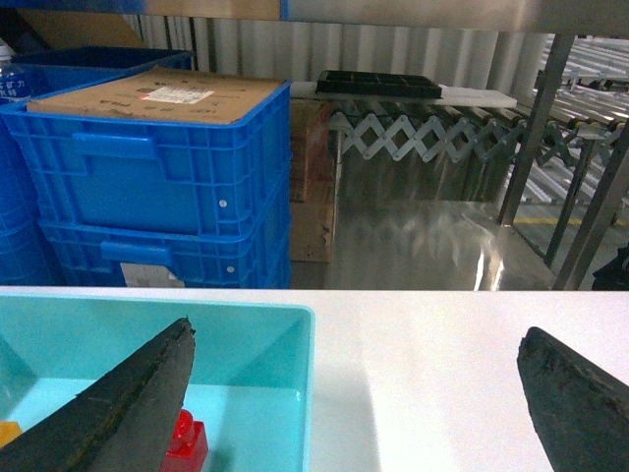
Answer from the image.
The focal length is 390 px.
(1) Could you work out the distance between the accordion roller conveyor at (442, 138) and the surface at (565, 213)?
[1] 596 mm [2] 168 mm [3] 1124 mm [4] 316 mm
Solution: 1
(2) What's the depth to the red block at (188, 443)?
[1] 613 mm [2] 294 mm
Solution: 2
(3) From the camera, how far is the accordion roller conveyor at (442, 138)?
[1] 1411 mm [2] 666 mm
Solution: 1
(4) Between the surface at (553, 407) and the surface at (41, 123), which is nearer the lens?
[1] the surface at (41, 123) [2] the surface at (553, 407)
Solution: 2
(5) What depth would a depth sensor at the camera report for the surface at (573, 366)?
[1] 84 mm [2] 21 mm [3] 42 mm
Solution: 1
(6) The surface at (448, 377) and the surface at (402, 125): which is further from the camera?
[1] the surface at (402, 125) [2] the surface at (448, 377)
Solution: 1
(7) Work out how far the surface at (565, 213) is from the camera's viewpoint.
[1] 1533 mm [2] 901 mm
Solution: 1
